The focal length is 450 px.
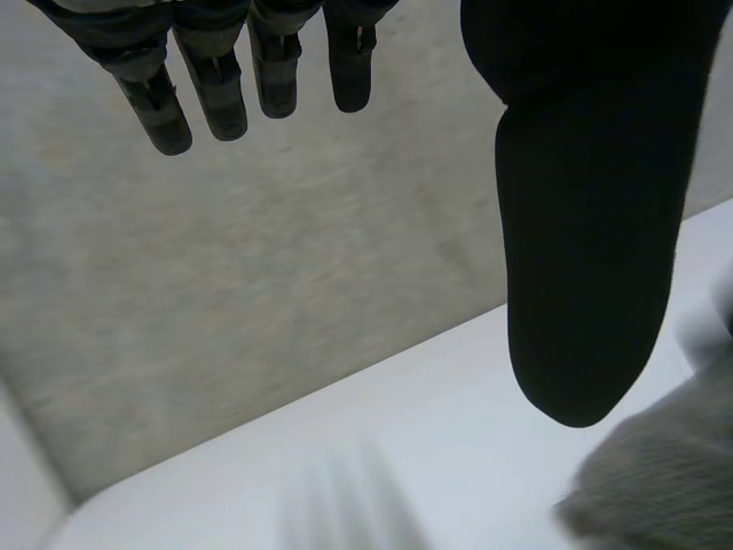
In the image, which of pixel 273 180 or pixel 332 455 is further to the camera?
pixel 273 180

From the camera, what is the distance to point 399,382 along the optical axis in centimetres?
55.2

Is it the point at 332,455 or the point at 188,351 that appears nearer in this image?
the point at 332,455

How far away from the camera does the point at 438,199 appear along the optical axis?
635mm

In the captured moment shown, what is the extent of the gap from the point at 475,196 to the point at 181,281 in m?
0.418

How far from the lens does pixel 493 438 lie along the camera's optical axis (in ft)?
1.278

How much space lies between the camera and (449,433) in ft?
1.372

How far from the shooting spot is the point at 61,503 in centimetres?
54.6

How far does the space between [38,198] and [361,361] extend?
45.0 centimetres

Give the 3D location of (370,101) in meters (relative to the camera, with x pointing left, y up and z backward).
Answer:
(-0.004, 0.238, -0.601)

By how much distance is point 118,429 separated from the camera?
57.6 cm

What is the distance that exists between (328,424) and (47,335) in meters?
0.363

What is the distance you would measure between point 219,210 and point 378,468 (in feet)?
1.209

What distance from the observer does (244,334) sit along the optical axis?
597 mm

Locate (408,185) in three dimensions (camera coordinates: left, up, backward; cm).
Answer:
(-5.6, 13.0, -62.3)

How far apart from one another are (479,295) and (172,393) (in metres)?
0.445

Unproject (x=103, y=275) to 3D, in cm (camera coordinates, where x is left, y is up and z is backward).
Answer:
(32.8, 0.4, -55.4)

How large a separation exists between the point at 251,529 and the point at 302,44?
558mm

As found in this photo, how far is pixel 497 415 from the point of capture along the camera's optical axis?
41.9 cm

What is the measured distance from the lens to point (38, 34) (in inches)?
20.23

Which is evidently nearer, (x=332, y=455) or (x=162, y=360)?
(x=332, y=455)
